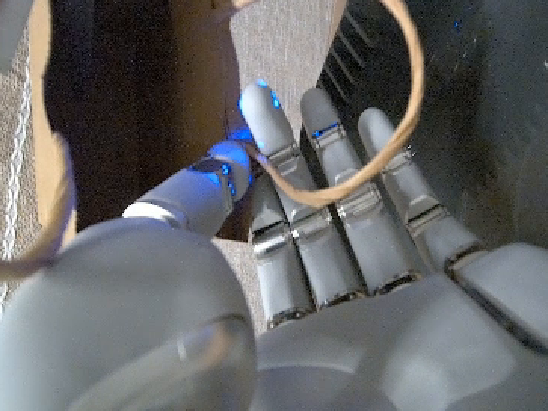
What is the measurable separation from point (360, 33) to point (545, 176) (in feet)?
0.423

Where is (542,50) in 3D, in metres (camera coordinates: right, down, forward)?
(0.133, -0.070, 0.157)

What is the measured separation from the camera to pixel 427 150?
231 millimetres

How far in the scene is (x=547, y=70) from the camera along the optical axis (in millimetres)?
155

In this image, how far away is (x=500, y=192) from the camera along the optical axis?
0.174 m

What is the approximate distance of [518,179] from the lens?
0.541 feet

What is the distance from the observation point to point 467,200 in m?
0.196

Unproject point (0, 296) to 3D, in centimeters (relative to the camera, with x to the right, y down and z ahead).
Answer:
(-33.7, 10.5, 44.5)

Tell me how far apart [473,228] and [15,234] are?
0.512m

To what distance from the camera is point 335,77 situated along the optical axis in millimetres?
234

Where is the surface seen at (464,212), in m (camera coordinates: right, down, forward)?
(0.118, 0.004, 0.198)

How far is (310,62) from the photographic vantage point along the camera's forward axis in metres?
0.547

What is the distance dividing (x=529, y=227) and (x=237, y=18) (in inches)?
19.43

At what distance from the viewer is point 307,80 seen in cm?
54.5

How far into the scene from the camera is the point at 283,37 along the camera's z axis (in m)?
0.540

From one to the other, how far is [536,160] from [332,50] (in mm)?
143
